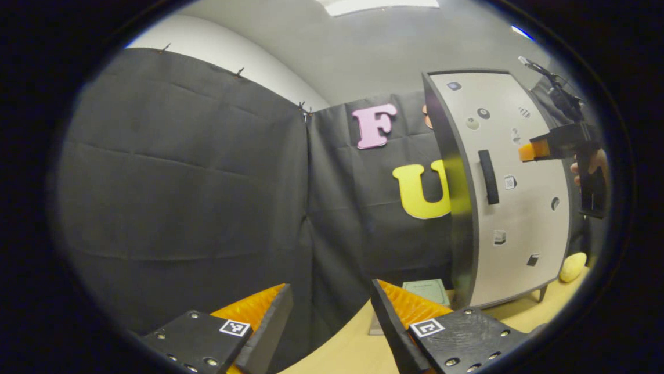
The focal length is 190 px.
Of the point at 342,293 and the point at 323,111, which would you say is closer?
the point at 342,293

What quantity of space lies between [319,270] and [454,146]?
0.923 m

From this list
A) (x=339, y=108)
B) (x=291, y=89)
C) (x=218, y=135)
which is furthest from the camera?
(x=291, y=89)

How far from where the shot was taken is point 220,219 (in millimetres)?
682

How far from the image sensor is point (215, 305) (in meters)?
0.503

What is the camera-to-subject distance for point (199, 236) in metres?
0.574

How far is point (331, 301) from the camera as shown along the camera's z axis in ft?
2.832

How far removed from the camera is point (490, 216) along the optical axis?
0.278m

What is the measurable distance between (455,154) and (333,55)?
7.972ft

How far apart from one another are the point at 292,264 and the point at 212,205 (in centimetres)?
53.7

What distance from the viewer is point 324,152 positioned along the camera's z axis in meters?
1.141

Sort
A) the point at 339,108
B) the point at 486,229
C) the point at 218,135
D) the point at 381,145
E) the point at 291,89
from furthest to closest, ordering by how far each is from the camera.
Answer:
the point at 291,89
the point at 339,108
the point at 381,145
the point at 218,135
the point at 486,229

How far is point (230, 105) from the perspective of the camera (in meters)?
0.838

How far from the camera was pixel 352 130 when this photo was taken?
111.7 cm

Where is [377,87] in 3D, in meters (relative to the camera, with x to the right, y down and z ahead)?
(0.693, -1.716, 2.406)

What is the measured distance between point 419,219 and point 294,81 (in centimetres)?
238.6

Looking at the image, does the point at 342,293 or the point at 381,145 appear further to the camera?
the point at 381,145

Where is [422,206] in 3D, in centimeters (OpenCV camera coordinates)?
(42.1, 10.0, 79.0)

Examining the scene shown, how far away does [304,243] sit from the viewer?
3.258ft

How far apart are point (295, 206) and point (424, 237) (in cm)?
71.3

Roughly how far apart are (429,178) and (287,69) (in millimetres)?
2410

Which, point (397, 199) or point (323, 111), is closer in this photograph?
point (397, 199)

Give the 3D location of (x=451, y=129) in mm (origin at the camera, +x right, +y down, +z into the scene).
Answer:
(282, -155, 354)
